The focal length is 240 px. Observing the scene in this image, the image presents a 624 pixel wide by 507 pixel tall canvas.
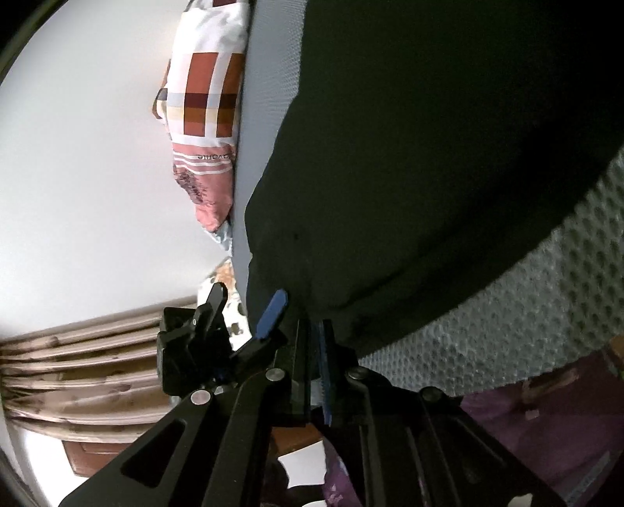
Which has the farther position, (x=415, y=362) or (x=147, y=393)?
(x=147, y=393)

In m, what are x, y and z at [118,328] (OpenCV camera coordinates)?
(-0.975, 0.324, 0.897)

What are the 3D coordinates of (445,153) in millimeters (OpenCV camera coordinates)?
(52, -43, 74)

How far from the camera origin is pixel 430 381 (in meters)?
0.10

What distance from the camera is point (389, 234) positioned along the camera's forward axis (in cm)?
11.0

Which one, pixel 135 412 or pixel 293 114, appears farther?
pixel 135 412

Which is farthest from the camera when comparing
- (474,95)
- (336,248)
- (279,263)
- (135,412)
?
(135,412)

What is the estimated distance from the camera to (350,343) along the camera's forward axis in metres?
0.16

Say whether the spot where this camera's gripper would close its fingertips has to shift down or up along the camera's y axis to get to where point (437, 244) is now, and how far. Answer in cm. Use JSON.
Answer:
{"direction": "up", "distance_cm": 4.5}

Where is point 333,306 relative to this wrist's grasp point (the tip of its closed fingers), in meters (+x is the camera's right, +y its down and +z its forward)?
(0.015, -0.007, 0.040)

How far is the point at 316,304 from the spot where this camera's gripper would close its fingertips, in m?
0.06

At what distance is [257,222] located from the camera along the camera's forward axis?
28.1 cm

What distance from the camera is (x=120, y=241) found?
2.147 feet

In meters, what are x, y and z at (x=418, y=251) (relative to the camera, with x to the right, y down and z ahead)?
(0.047, -0.006, 0.097)

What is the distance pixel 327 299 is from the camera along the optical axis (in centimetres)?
17.3

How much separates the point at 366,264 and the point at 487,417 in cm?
10.7

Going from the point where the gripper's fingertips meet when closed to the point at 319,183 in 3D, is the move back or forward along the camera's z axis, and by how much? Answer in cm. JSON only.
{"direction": "forward", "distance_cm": 2.6}

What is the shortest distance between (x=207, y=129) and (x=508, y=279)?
462 mm

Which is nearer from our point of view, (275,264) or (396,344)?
(396,344)

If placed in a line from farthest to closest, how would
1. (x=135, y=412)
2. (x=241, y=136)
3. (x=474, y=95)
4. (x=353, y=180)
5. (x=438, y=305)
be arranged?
(x=135, y=412), (x=241, y=136), (x=353, y=180), (x=438, y=305), (x=474, y=95)

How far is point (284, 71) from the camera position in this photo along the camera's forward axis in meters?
0.18

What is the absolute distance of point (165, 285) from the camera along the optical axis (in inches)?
38.37

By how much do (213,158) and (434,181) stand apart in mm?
449

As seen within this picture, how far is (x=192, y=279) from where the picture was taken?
103.8 centimetres

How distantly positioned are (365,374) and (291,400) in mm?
29
